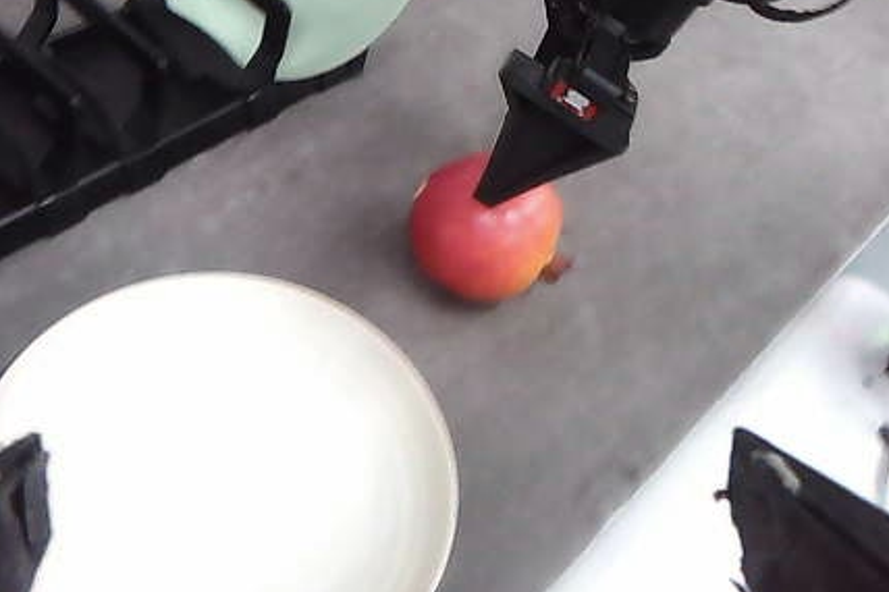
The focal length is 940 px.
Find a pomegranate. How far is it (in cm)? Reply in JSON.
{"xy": [485, 254], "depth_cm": 48.7}
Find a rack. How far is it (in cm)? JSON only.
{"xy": [79, 115], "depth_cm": 45.9}
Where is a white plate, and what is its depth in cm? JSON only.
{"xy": [250, 443], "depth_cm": 43.7}
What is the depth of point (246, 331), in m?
0.467
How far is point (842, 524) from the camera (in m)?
0.099
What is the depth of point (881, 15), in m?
0.840
